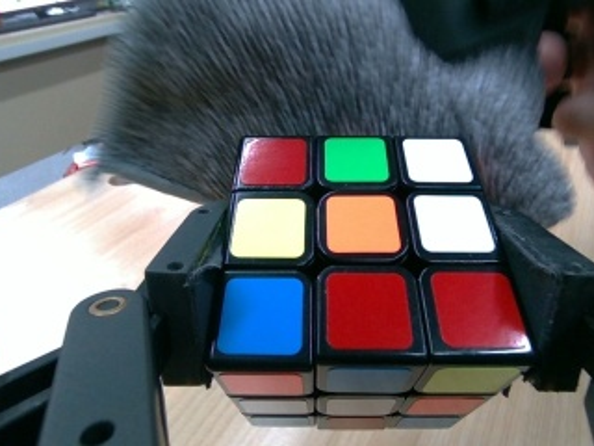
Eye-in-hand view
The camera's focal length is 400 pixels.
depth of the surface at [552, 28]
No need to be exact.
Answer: 14 cm
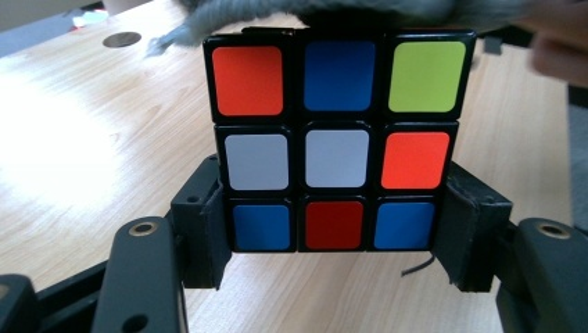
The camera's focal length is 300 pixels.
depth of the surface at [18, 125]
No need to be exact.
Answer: 28 cm
